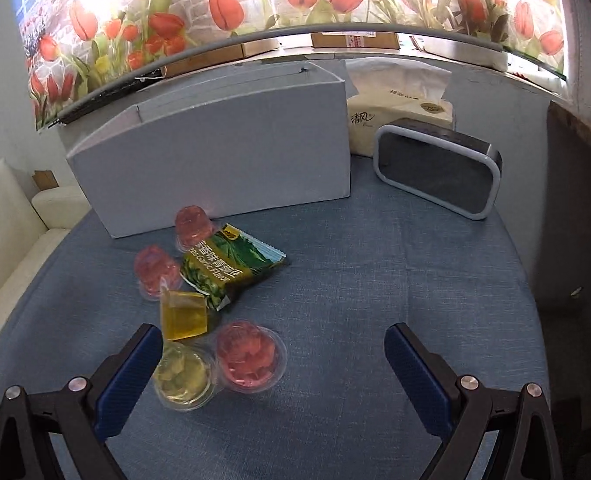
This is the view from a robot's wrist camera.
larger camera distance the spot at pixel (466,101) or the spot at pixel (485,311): spot at pixel (466,101)
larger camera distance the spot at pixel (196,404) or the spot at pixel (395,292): spot at pixel (395,292)
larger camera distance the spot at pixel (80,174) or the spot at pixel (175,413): spot at pixel (80,174)
